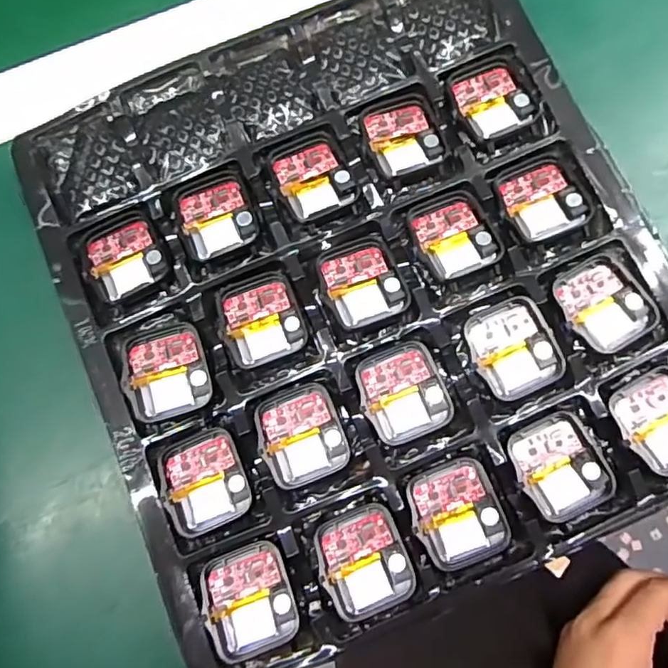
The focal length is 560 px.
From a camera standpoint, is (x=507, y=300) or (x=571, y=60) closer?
(x=507, y=300)

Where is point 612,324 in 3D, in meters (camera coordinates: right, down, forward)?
(0.127, -0.004, 0.250)

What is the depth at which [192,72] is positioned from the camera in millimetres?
295

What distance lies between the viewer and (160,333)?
0.892ft

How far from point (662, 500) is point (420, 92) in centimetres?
22.1

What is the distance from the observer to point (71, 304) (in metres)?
0.28

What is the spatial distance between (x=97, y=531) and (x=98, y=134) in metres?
0.20

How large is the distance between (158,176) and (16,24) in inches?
27.23

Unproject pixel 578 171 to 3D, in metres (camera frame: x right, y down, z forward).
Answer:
(0.117, -0.078, 0.263)

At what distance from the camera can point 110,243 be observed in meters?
0.28

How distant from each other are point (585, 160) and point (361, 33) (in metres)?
0.13

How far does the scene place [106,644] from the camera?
26.4cm

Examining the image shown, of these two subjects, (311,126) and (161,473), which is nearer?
(161,473)

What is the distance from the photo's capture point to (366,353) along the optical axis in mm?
261

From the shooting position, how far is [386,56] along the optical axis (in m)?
0.29

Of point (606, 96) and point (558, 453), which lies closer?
point (558, 453)

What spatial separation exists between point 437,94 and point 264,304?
0.13 m

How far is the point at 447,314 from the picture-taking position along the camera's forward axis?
10.27 inches

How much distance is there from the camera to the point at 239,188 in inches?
11.10

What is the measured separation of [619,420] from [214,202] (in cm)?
21.6

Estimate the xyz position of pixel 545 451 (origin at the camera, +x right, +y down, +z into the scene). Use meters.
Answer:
(0.095, 0.052, 0.247)
